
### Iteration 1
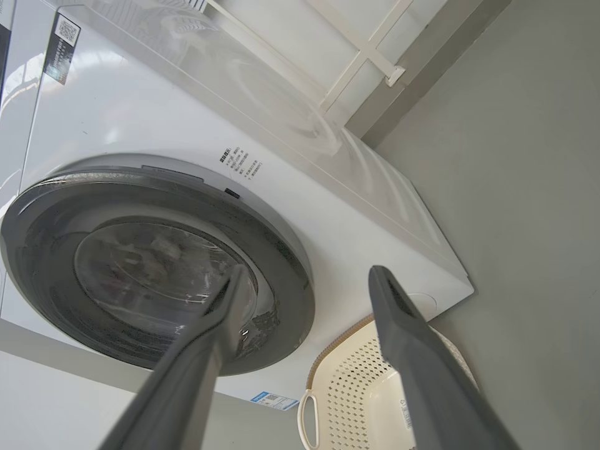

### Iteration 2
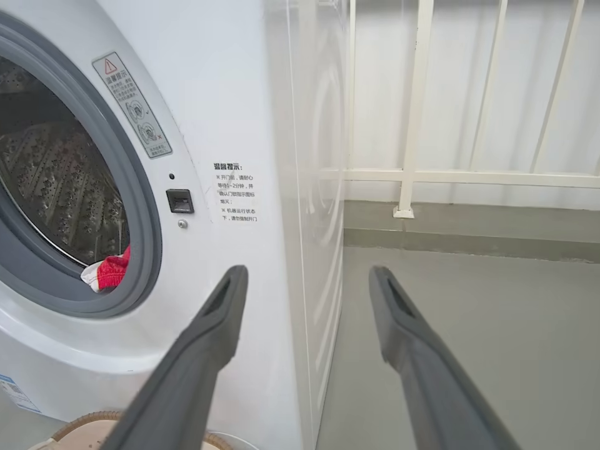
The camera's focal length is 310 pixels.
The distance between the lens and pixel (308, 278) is 343 millimetres.
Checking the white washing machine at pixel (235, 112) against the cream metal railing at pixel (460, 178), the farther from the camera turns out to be the cream metal railing.
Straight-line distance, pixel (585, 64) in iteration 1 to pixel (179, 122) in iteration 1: 798 millimetres.
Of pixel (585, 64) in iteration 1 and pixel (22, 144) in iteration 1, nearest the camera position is pixel (22, 144) in iteration 1.
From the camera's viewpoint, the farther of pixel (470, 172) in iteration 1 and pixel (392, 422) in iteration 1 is pixel (470, 172) in iteration 1.
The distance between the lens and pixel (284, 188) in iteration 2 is 241 millimetres.
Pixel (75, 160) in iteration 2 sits 658 millimetres from the camera.
